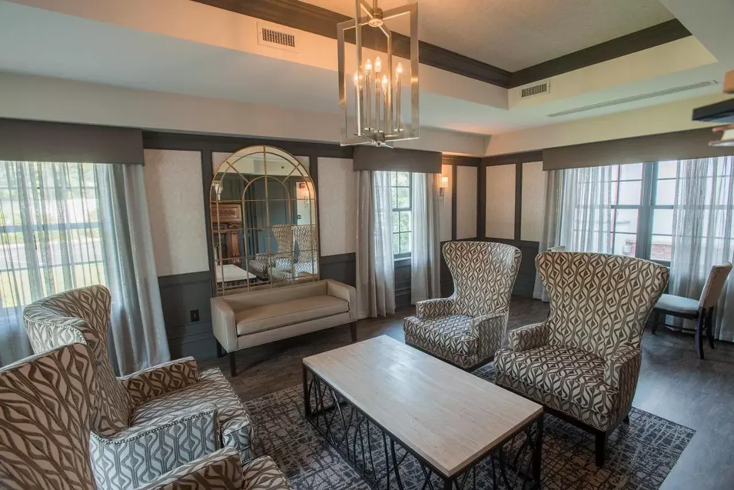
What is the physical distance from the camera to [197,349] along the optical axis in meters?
3.64

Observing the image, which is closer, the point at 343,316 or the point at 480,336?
the point at 480,336

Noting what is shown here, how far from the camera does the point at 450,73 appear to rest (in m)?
3.21

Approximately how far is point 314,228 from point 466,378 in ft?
8.61

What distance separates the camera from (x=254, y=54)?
87.1 inches

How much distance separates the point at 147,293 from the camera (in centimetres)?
328

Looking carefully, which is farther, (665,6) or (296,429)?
(296,429)

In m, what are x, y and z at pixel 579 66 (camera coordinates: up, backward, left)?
(1.62, -3.22, -1.93)

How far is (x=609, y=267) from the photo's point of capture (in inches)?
101

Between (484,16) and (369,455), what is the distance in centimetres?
304

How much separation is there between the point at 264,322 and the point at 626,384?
278 cm

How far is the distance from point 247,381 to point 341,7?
9.94 ft

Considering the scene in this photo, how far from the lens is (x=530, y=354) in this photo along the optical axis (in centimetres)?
249

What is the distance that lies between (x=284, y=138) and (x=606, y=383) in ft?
11.3

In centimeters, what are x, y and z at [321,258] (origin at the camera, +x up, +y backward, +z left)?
(-17, -435, 56)

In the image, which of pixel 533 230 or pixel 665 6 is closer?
pixel 665 6

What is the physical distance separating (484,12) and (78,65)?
2.77m

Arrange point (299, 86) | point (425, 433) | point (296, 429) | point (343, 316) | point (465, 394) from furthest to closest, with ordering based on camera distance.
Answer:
1. point (343, 316)
2. point (299, 86)
3. point (296, 429)
4. point (465, 394)
5. point (425, 433)

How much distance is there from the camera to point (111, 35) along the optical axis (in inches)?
74.9

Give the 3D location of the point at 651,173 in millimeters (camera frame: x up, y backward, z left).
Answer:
(849, -4230, -3397)

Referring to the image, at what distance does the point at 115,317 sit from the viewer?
10.3 ft

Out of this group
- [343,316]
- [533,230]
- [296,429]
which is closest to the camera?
[296,429]

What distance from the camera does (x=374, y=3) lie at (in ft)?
5.53
